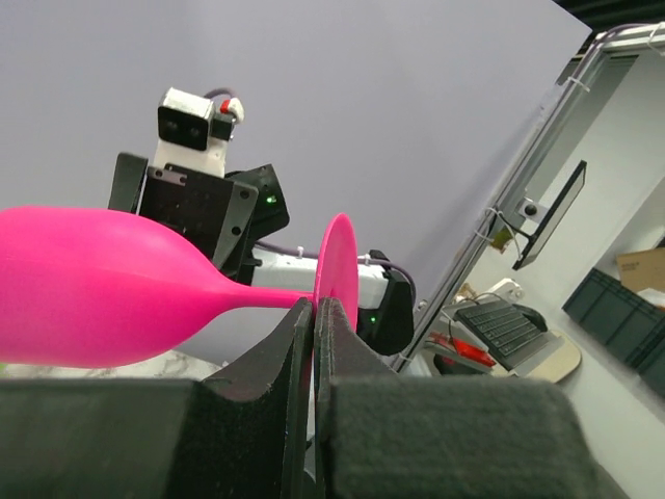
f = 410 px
1. Which sits closer to the camera, pixel (555, 174) or pixel (88, 40), in this frame?
I'd say pixel (88, 40).
2. Which sits closer to the camera, pixel (621, 217) or pixel (205, 449), in this frame?
I'd say pixel (205, 449).
3. Which sits closer to the camera, pixel (627, 324) or pixel (75, 252), in this frame?
I'd say pixel (75, 252).
